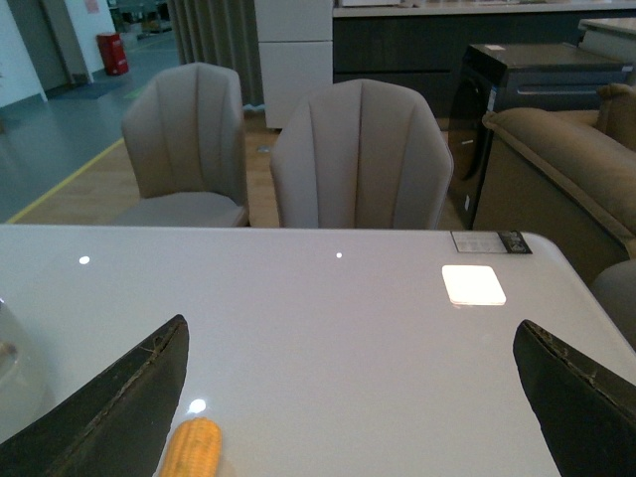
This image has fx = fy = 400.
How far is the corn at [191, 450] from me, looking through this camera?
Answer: 0.372 m
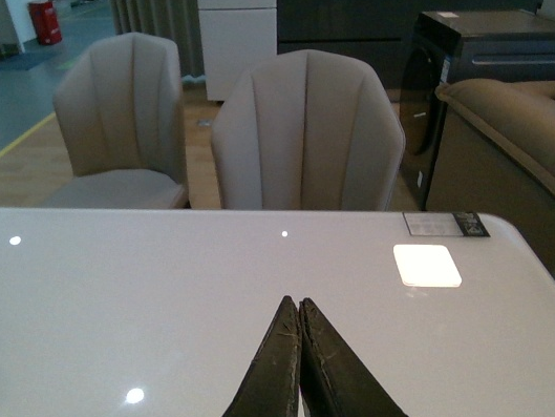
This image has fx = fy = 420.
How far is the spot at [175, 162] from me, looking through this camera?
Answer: 1.368 m
